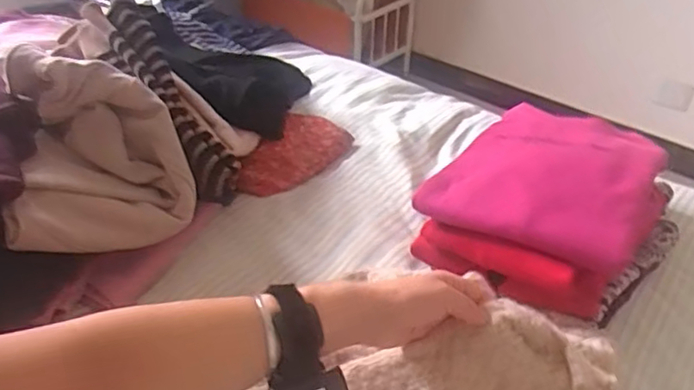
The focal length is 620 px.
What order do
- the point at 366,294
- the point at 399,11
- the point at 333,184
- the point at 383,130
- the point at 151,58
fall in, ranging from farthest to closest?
1. the point at 399,11
2. the point at 383,130
3. the point at 333,184
4. the point at 151,58
5. the point at 366,294

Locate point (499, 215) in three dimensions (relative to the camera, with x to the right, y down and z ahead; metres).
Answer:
(0.161, 0.022, 0.657)

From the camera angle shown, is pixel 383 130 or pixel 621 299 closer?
pixel 621 299

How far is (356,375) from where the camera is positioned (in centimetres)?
58.3

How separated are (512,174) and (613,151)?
0.385 ft

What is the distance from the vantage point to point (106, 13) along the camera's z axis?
2.665 ft

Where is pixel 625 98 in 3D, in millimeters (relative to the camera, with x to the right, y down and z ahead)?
(1000, -347, 2244)

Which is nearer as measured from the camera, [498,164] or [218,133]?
[498,164]

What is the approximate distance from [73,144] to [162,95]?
0.392ft

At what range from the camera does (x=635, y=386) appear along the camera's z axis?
2.116 ft

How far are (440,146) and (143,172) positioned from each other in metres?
0.46

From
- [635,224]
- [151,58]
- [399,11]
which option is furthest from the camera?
[399,11]

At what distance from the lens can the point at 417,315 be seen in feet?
1.64

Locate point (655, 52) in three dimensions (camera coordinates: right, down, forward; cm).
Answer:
(106.2, -49.2, 214.9)

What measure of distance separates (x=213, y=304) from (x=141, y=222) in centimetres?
31.5

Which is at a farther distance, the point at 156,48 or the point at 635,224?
the point at 156,48

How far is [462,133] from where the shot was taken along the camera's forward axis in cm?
102.5

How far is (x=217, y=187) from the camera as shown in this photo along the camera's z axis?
2.591 ft

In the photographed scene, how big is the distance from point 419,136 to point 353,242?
268 mm

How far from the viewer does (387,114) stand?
1060mm

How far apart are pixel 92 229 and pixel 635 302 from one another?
62.3 cm

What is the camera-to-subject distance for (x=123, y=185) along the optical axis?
2.434 ft

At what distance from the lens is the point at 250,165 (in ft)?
2.91
